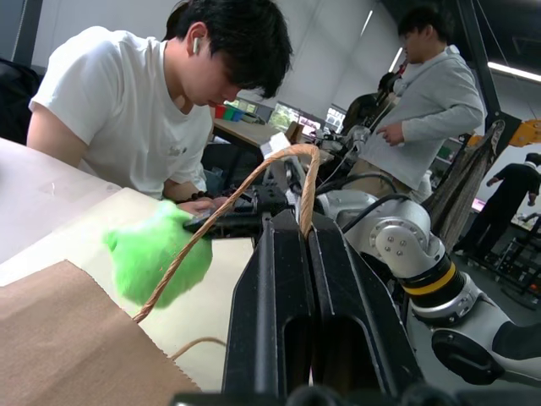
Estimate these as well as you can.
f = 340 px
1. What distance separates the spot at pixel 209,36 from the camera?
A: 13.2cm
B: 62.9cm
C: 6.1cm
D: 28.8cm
B
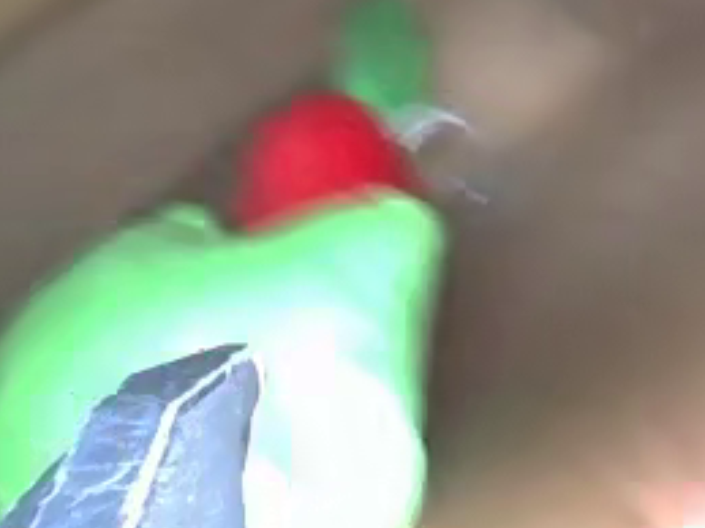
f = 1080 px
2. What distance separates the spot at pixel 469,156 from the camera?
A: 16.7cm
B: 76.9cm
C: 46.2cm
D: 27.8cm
D
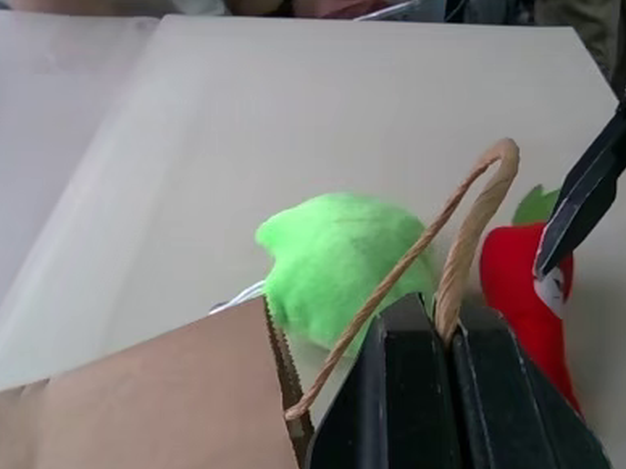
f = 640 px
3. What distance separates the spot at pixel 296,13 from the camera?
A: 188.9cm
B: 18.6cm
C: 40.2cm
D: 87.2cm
D
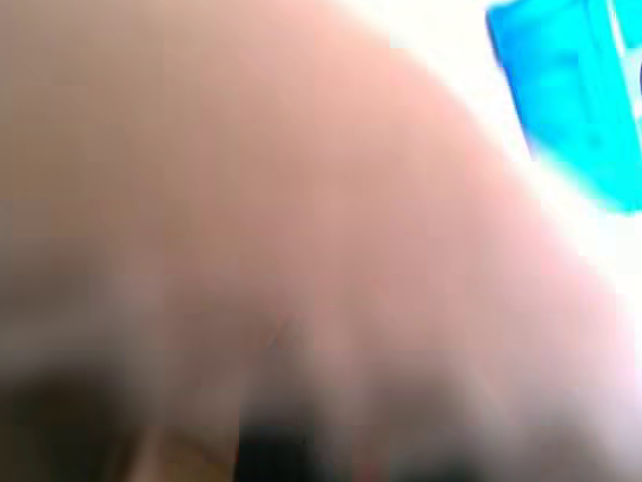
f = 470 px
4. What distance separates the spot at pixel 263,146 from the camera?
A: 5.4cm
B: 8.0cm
B
